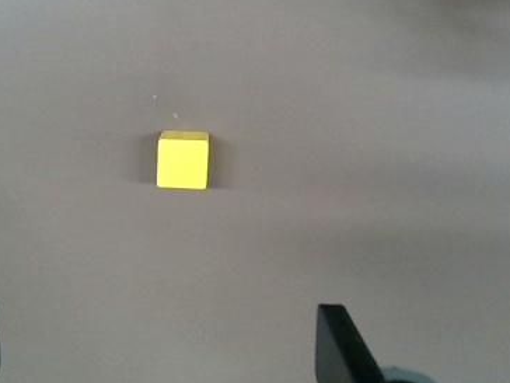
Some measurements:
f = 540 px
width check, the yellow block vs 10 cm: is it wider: No.
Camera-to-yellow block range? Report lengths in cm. Roughly 53.0 cm from the viewpoint.
